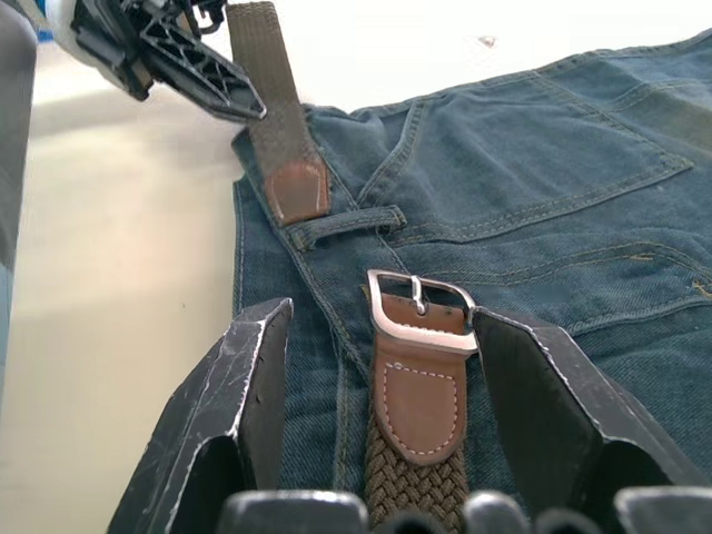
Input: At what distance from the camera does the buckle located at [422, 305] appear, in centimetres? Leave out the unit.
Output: 15.8
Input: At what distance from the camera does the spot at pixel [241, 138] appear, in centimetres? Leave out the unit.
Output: 25.7
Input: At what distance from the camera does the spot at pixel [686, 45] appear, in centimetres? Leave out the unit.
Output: 38.6
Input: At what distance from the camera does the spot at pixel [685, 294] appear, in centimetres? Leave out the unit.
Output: 18.2
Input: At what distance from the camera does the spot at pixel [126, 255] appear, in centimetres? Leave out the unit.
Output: 21.6
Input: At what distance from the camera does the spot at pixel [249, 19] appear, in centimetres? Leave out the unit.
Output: 26.2
